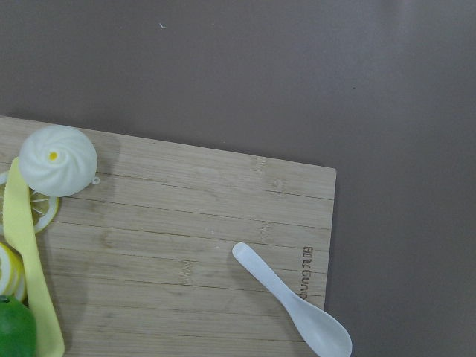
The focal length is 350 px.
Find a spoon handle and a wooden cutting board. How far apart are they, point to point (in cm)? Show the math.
Spoon handle: at (243, 253), depth ≈ 33.0 cm
Wooden cutting board: at (146, 280), depth ≈ 31.9 cm
Difference across the image ≈ 9.3 cm
Depth difference = 33.0 - 31.9 = 1.1 cm
Straight-line distance = √(difference across the image² + depth difference²) = √(9.3² + 1.1²) = 9.4 cm
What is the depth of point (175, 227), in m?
0.329
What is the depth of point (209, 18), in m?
0.371
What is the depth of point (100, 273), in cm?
31.1
